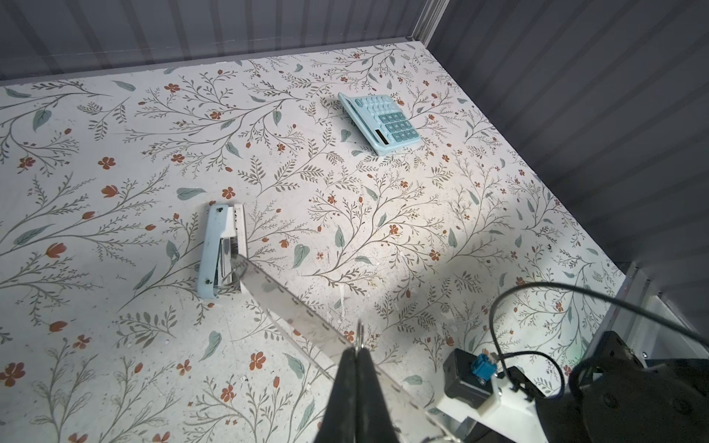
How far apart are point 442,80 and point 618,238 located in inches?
20.22

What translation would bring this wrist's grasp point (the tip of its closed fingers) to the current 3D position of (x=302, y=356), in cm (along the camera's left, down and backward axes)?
(5.9, 9.2, -18.9)

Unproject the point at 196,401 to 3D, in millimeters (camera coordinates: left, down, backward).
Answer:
(153, 163, -241)

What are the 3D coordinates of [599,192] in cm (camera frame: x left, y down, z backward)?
(-52.7, -6.0, -53.6)

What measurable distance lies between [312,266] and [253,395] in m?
0.143

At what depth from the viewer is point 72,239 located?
26.6 centimetres

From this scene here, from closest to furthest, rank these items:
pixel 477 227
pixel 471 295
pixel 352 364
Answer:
pixel 352 364 < pixel 471 295 < pixel 477 227

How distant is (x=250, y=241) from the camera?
1.049 ft

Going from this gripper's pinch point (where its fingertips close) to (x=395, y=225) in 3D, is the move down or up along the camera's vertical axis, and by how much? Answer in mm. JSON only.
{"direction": "up", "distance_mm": 45}

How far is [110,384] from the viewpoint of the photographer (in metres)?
0.229

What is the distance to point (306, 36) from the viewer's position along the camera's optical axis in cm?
53.3

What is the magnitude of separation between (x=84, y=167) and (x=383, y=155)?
1.352 feet

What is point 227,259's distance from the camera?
27.7 centimetres

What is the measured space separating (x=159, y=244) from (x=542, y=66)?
0.754 metres

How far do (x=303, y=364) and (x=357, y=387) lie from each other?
238 millimetres

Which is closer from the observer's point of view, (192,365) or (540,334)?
(192,365)

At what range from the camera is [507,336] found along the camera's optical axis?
0.371 metres

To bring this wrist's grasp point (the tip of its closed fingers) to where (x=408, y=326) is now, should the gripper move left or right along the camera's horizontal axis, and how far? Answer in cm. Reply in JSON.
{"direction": "right", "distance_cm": 7.3}

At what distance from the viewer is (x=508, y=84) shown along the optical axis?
0.596 m

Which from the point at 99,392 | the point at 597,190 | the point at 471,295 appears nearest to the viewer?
the point at 99,392

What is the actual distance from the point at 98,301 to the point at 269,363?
0.592ft

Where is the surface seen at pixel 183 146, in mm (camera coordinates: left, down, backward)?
(240, -99, -348)

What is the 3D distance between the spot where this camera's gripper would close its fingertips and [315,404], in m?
0.222

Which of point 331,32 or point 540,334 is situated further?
point 331,32

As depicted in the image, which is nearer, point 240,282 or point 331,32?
point 240,282

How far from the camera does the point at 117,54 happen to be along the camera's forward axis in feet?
1.247

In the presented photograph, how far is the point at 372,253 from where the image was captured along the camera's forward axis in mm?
363
